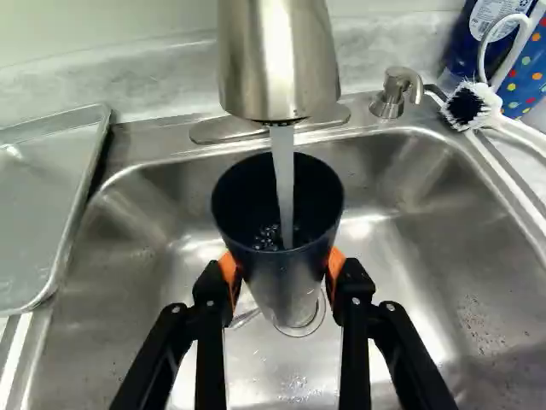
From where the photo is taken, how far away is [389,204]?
427 millimetres

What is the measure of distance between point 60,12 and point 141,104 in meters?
0.14

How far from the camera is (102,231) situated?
0.890 ft

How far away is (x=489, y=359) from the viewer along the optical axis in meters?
0.28

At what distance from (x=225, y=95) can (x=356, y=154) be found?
0.31m

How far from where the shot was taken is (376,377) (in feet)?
1.08

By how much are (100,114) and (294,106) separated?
428mm

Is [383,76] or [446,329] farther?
[383,76]

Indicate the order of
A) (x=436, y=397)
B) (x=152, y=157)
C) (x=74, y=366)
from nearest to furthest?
(x=436, y=397), (x=74, y=366), (x=152, y=157)

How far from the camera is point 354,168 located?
370mm

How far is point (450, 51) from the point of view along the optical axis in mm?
335

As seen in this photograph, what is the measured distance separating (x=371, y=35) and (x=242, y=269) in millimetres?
408

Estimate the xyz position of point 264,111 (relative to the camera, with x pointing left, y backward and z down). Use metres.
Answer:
(0.006, -0.078, -0.039)

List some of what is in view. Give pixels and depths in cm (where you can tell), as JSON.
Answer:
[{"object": "metal tray", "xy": [43, 206]}, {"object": "dark cup", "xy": [287, 286]}, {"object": "soap pump", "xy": [393, 93], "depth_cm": 31.1}, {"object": "white-handled brush", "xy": [478, 108], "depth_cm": 27.1}, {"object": "steel sink", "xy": [426, 248], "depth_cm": 37.8}, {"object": "faucet", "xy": [278, 64], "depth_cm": 7.3}]

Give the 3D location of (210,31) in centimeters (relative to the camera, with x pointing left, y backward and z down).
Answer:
(10.6, -30.3, -27.5)

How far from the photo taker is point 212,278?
0.424 ft

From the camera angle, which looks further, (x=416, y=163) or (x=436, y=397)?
(x=416, y=163)

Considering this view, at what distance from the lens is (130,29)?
0.28 meters
